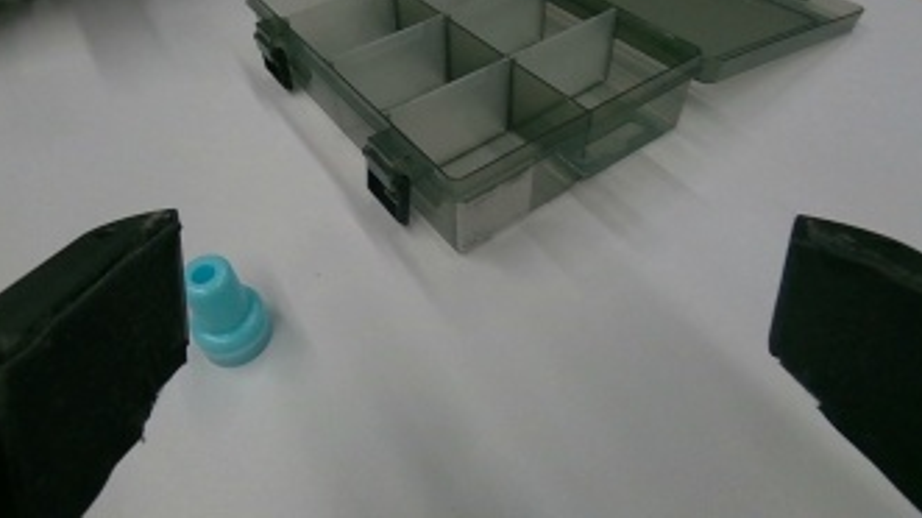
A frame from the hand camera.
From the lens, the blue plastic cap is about 0.201m away.
